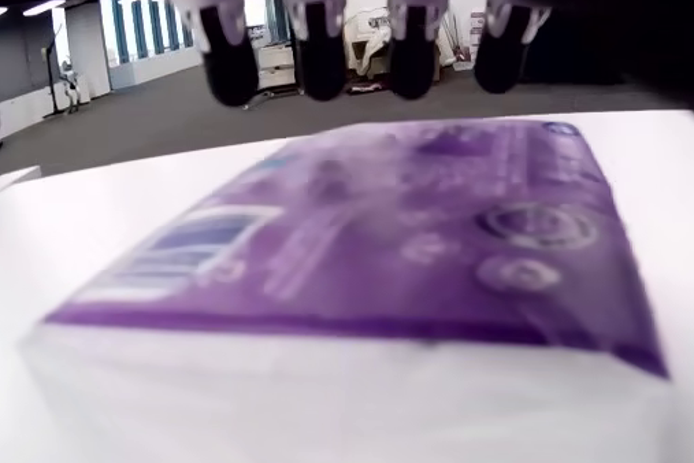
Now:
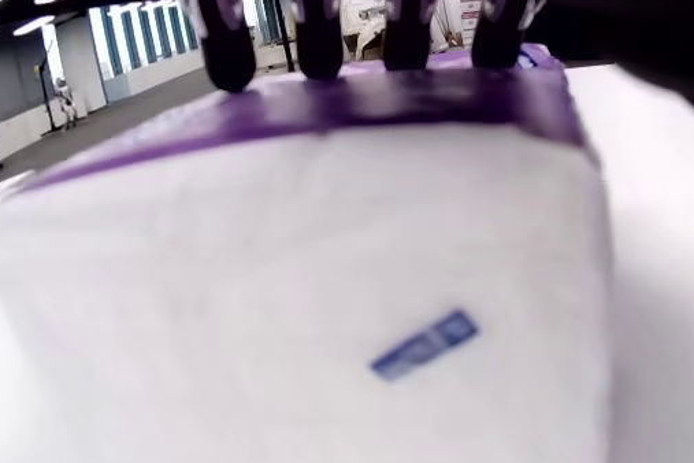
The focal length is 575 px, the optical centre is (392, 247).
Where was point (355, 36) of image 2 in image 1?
[363, 43]
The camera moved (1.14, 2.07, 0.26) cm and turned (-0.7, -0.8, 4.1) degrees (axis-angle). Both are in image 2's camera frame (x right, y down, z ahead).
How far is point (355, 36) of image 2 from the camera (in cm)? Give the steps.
Match in image 1: (363, 43)
Lens distortion: too large to triangulate
Depth ≈ 459.8 cm
